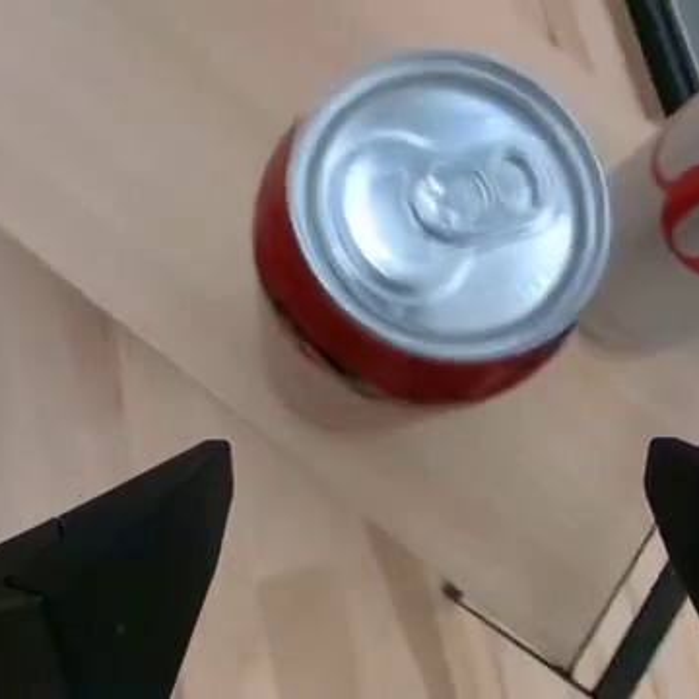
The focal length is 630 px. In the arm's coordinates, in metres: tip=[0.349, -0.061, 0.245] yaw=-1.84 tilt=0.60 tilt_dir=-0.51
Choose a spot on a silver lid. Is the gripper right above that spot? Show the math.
Silver lid: pixel (498, 265)
Where the gripper would land: (368, 479)
Offset right in the image ~ 0.012 m
Offset up in the image ~ 0.040 m
Image right, in the arm's axes = (cos(yaw), sin(yaw)) = (cos(-1.84), sin(-1.84)) = (-0.266, -0.964)
Image up, in the arm's axes = (-sin(yaw), cos(yaw)) = (0.964, -0.266)
Move = offset right * image right + offset up * image up = 0.012 * (-0.266, -0.964) + 0.040 * (0.964, -0.266) = (0.035, -0.022) m
Target = tip + move = (0.349, -0.061) + (0.035, -0.022) = (0.384, -0.083) m
Length of the move = sqrt(0.035**2 + (-0.022)**2) = 0.041 m
Lined up (within 0.02 m)? 0.041 >= 0.02, so no
